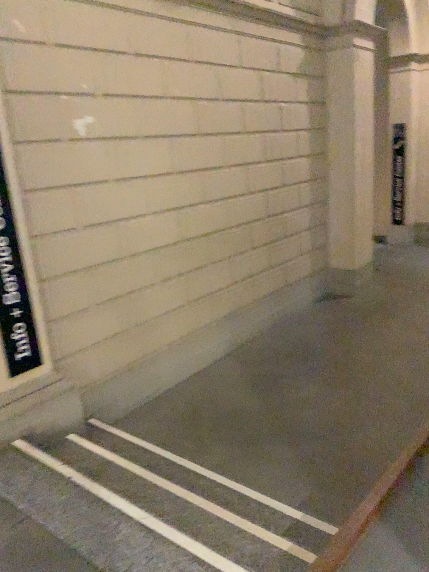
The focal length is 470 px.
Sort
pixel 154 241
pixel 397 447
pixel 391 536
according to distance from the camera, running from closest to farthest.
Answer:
pixel 391 536, pixel 397 447, pixel 154 241

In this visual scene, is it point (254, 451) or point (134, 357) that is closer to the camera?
point (254, 451)

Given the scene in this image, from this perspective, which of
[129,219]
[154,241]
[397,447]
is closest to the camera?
[397,447]

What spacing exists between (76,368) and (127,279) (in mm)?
758

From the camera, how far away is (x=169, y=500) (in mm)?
2295

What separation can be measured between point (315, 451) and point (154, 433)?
1.10m

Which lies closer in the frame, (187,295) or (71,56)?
(71,56)

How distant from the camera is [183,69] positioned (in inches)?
152

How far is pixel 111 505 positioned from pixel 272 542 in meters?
0.72

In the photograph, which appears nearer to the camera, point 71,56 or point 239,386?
point 71,56

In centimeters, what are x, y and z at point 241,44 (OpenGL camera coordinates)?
(26, 221, -447)

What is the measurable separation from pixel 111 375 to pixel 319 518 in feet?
6.19

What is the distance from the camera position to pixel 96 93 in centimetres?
320

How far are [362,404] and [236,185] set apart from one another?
7.59 feet

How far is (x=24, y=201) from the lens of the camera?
2.88 m

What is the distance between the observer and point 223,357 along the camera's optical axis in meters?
4.44

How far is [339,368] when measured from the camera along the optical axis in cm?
403

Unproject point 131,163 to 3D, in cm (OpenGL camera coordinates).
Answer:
(-61, 86, -352)

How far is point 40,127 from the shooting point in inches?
114

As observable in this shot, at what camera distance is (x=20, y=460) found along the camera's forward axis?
249 centimetres

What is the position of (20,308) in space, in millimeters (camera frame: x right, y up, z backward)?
(-1144, -169, -2807)

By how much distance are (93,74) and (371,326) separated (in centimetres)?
347

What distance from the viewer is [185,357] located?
4.29m
